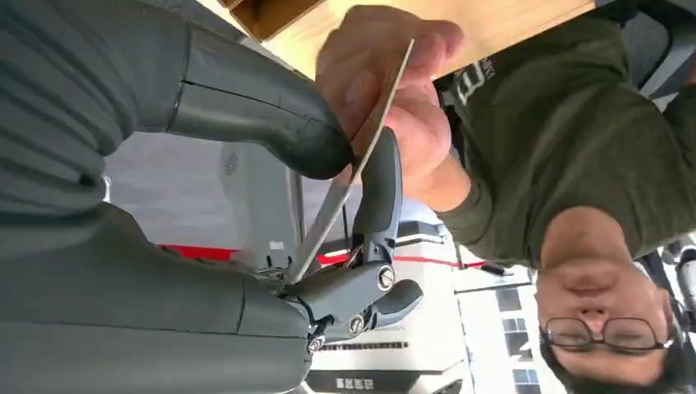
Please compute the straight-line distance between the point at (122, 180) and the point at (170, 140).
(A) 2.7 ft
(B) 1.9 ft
A
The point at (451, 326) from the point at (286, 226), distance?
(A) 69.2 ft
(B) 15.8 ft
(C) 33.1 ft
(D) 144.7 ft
B
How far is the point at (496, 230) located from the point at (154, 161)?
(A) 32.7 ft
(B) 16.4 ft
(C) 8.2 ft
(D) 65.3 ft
C
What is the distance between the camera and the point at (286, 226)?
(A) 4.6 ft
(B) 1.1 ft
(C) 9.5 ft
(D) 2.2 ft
A
